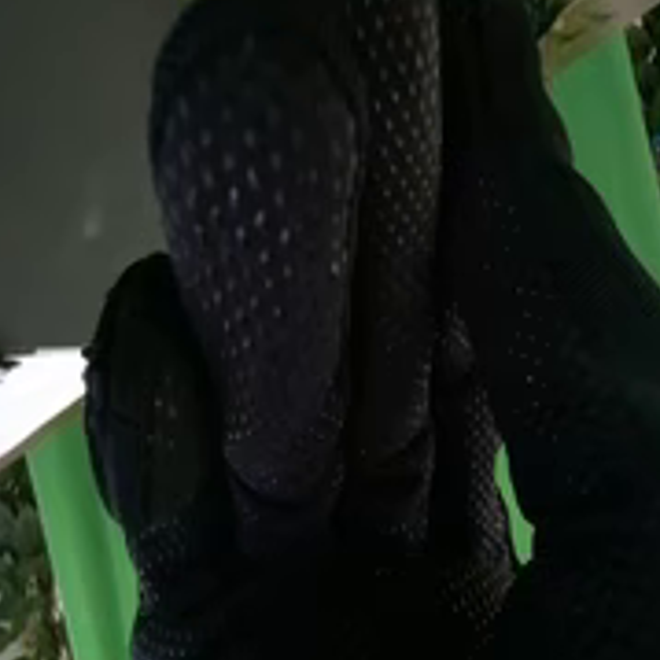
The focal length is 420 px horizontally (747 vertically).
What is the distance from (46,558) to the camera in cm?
262.0

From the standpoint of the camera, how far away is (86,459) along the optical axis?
4.445 ft

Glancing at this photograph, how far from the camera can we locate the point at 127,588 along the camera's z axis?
1.36 meters

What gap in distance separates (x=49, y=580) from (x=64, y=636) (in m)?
0.24

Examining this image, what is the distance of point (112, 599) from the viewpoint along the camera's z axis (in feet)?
4.43

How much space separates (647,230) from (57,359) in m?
1.38

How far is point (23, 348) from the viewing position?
239 mm

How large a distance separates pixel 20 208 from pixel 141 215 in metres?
0.06

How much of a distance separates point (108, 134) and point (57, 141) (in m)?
0.02

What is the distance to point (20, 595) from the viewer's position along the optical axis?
2.54 meters

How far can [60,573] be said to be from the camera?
4.385 ft

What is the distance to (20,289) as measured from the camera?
7.58 inches

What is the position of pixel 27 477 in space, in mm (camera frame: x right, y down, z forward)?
(-1918, 526, 2590)

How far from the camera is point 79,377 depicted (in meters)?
0.34

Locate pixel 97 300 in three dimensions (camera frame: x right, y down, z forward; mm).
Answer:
(-140, -10, 247)

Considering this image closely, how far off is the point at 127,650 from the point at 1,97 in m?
1.50

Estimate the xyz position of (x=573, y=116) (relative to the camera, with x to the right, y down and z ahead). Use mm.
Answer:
(677, -335, 1159)
